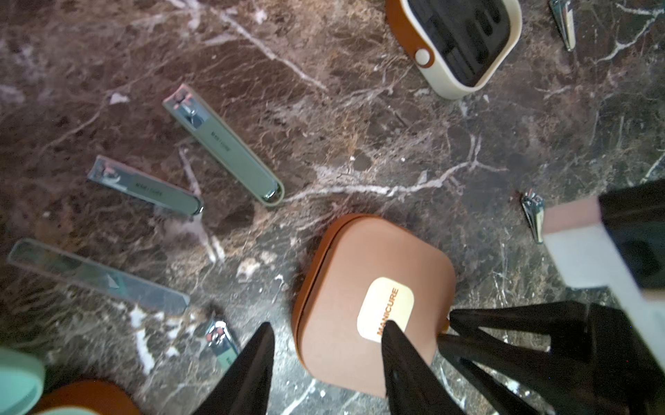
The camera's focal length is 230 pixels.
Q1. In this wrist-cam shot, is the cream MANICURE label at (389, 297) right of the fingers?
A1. Yes

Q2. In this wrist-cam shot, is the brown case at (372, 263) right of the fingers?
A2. Yes

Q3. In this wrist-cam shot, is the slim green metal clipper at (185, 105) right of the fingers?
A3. No

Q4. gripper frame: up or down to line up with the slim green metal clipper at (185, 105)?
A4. up

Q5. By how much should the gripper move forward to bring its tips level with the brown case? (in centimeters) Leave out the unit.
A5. 6.0

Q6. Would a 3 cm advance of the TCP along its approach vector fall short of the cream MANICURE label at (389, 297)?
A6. Yes

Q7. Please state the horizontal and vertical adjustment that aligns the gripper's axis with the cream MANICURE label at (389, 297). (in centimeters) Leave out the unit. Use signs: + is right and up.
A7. [4.3, -4.0]

